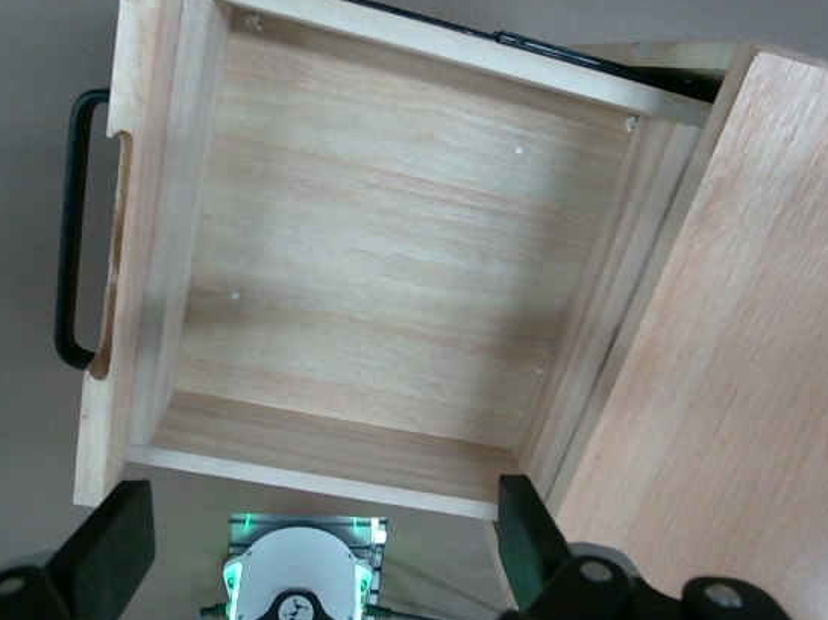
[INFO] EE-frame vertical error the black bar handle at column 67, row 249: Up: 36mm
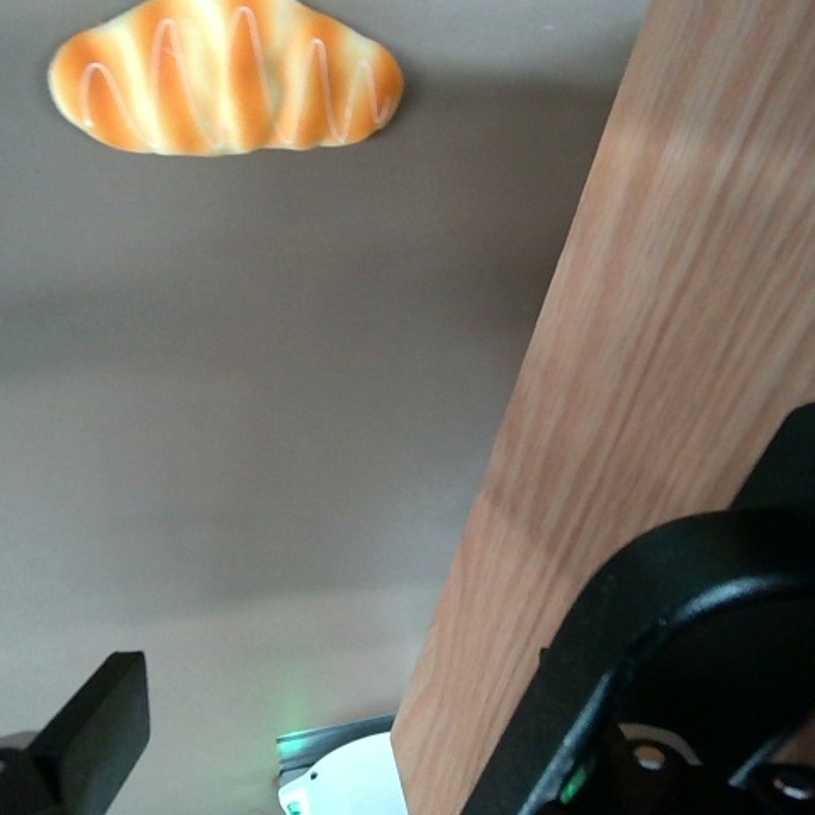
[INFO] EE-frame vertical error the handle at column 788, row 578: Up: 39mm
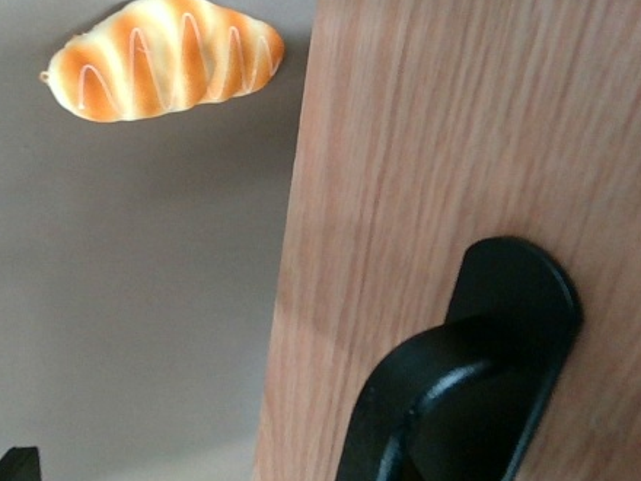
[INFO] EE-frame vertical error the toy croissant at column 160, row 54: Up: 128mm
